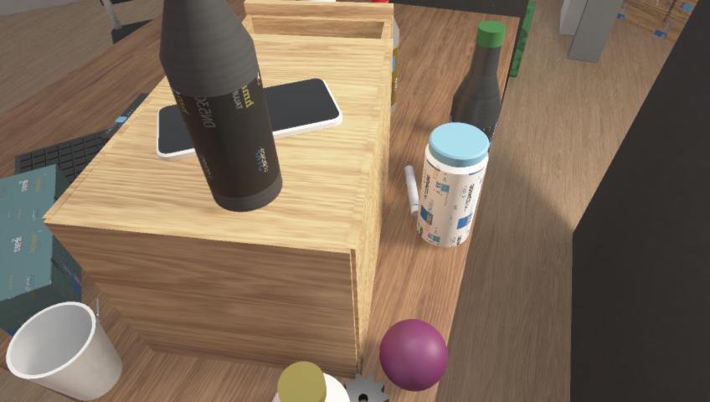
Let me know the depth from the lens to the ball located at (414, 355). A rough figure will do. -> around 38 cm
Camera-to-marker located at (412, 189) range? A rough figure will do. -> around 60 cm
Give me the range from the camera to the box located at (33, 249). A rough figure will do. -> around 48 cm
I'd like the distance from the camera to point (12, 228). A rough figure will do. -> around 50 cm
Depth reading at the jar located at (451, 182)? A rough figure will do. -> around 46 cm
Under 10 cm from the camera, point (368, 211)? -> no
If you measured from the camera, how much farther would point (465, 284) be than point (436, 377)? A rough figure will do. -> around 93 cm
